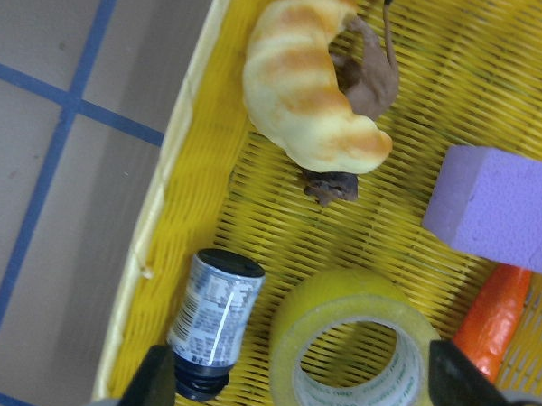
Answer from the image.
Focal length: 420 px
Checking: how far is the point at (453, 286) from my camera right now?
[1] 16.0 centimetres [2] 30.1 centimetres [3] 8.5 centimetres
[2] 30.1 centimetres

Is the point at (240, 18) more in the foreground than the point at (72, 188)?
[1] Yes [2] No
[1] Yes

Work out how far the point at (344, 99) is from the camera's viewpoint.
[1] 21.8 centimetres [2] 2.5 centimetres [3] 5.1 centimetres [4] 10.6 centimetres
[1] 21.8 centimetres

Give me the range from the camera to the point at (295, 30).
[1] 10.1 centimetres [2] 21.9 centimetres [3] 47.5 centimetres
[2] 21.9 centimetres

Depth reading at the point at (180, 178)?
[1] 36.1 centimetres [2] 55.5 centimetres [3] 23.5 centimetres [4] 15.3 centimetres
[3] 23.5 centimetres

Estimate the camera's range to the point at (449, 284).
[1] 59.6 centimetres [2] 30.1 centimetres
[2] 30.1 centimetres

